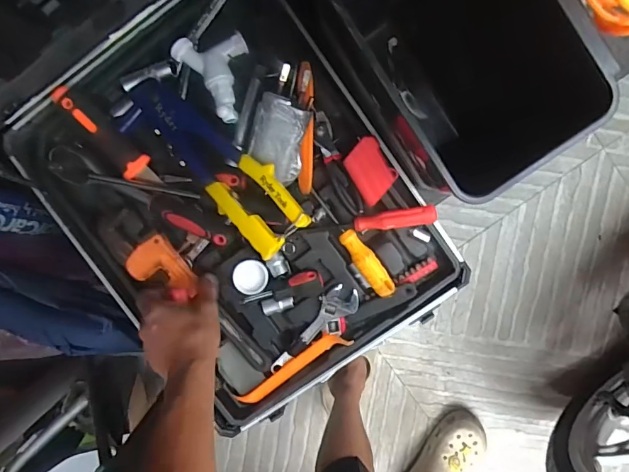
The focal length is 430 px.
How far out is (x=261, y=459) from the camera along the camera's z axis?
93.0 centimetres

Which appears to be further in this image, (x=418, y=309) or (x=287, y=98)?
(x=418, y=309)

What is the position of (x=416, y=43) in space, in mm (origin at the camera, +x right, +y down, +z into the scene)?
(143, -269, 600)

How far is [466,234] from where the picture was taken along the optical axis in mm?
861

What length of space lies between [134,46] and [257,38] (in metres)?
0.140

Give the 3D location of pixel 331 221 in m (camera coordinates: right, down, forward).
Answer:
(0.021, -0.017, 0.512)

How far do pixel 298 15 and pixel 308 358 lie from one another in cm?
40.1

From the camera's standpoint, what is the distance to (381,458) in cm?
91.9

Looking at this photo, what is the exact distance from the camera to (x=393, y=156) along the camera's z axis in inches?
19.51

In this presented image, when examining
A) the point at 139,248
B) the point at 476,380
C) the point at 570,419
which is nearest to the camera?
the point at 139,248

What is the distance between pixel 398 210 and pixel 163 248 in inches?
11.09

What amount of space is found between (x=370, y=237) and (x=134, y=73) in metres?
0.335

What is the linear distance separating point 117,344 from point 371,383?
524 millimetres

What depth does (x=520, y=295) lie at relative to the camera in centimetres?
87.6

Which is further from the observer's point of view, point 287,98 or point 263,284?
point 263,284

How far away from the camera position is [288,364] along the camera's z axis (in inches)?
20.94

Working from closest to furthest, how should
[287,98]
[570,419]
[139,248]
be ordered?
[287,98], [139,248], [570,419]

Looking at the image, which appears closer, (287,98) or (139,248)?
(287,98)

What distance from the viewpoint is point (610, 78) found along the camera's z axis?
330mm

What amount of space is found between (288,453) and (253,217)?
679 mm

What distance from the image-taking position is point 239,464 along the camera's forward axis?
36.51 inches

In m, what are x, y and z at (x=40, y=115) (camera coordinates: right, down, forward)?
(-0.325, -0.143, 0.510)

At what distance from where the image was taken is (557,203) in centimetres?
85.5
